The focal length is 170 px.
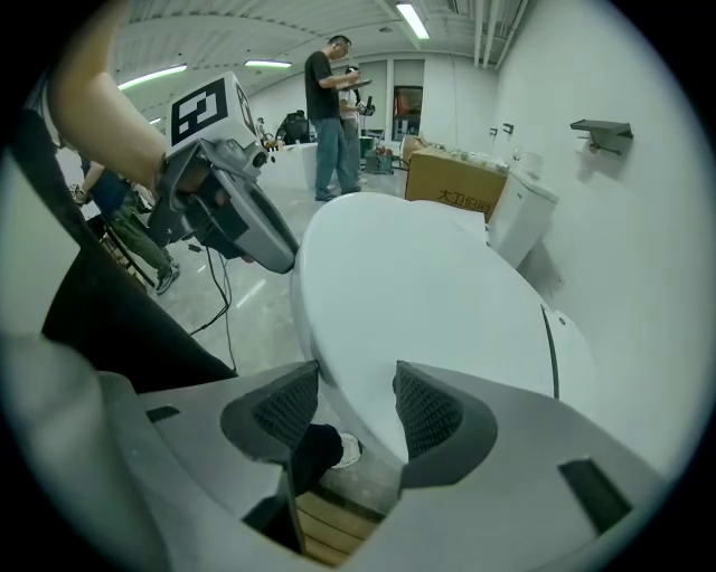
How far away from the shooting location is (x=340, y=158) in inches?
64.40

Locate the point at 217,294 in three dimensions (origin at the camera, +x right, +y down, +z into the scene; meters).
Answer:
(-0.935, 0.083, 0.934)

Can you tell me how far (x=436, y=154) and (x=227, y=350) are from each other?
1.660m

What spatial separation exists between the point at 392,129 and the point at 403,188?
271.7cm

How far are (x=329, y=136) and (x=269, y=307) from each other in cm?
170.4

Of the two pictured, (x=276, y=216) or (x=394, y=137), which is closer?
(x=276, y=216)

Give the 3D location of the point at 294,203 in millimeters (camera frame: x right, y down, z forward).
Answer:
(-754, -935, 1842)

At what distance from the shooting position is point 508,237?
1.591 ft

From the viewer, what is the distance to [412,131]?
3140 millimetres

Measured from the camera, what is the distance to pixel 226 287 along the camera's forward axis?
0.972m

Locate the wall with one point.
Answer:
(627, 279)

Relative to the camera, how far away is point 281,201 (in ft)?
6.268

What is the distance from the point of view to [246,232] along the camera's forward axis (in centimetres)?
11.2

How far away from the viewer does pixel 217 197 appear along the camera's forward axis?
95 mm

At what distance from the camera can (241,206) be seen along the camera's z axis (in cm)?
10.1

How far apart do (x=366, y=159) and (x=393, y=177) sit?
55.8 cm

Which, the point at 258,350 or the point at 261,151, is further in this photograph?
the point at 258,350

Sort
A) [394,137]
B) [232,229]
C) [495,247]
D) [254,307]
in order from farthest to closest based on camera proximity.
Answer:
[394,137], [254,307], [495,247], [232,229]
